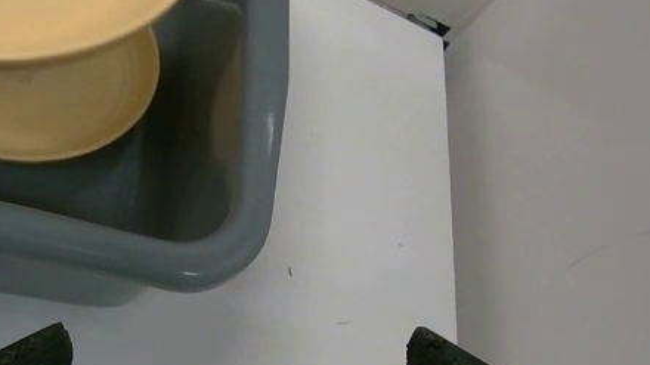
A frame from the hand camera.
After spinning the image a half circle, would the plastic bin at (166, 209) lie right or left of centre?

right

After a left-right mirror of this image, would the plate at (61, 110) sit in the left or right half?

right

